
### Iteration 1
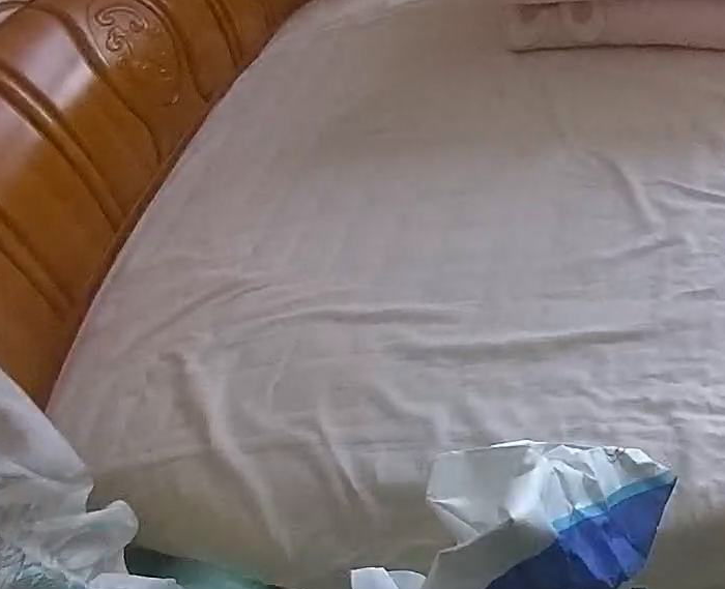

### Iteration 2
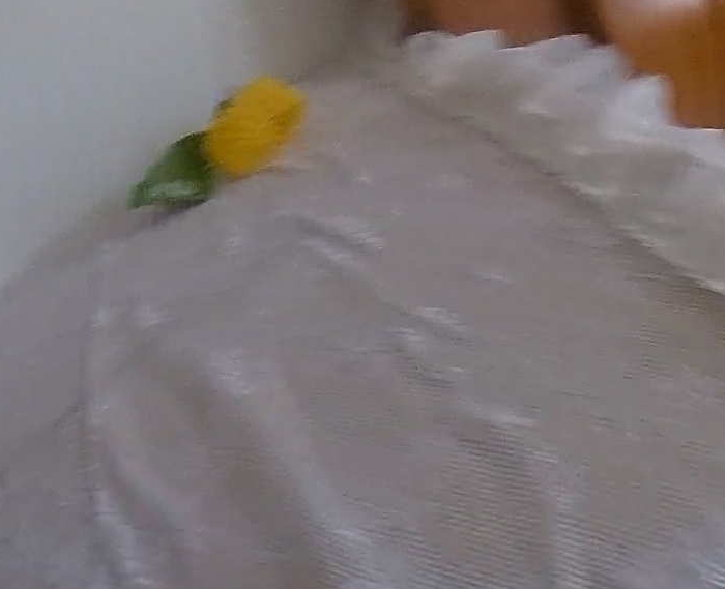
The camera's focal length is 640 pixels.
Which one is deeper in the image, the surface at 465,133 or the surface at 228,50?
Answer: surface at 228,50
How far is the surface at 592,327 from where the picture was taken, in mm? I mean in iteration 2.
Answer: 252
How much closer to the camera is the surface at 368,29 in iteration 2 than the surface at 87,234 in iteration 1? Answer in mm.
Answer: 361
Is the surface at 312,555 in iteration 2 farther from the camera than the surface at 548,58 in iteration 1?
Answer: no
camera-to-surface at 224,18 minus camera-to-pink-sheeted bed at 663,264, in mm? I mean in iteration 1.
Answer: 619
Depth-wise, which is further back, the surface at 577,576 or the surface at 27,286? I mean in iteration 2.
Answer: surface at 27,286
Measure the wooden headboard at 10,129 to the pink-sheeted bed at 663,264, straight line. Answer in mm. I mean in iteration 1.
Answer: 889
